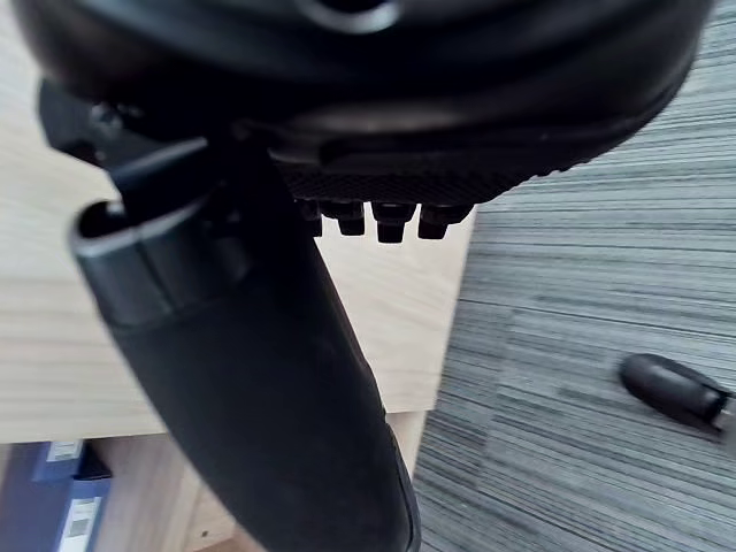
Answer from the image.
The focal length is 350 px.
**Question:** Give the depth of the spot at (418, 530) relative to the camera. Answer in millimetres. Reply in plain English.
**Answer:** Looks like 103 millimeters.

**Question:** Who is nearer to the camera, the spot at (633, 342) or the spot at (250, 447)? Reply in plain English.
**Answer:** The spot at (250, 447) is closer to the camera.

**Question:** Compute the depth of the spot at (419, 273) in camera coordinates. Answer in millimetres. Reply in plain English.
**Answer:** 551 millimeters or so.

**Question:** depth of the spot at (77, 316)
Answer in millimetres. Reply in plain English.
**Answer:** 213 millimeters, roughly.

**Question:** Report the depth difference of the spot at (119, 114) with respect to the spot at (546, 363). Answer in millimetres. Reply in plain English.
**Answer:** -534 millimeters.

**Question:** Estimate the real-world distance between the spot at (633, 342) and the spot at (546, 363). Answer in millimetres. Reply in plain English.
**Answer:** I'd say 126 millimeters.

